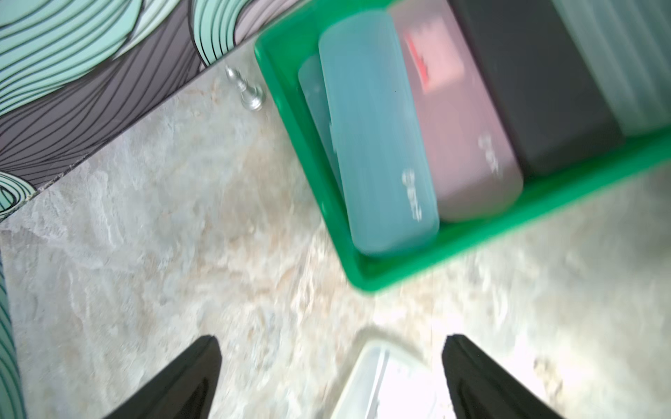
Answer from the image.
<question>Need depth of point [312, 398] from the camera. Report lengths in cm. No need to be exact. Number only.</question>
<answer>24</answer>
<question>Next, the distance between point [551, 335] and point [491, 173]. Report lengths in cm. No need to be exact. Number only.</question>
<answer>14</answer>
<question>Is point [551, 335] nearer the camera than point [227, 236] is? (Y/N)</question>
<answer>Y</answer>
<question>From the camera, how far is point [610, 124]? Report lengths in cm. No need to be exact. Number only.</question>
<answer>20</answer>
<question>Point [336, 146] — depth? Report lengths in cm. No need to be exact. Number only.</question>
<answer>23</answer>
<question>How far from the camera would you say point [147, 389] is? Report lengths in cm. No need to be exact. Number only.</question>
<answer>7</answer>
<question>For this image, determine the depth of point [491, 173]. Report lengths in cm. No need to be exact. Number only.</question>
<answer>22</answer>
<question>Can you estimate how far point [227, 236] is from point [336, 146]? Report lengths in cm. No need to be exact. Number only.</question>
<answer>17</answer>
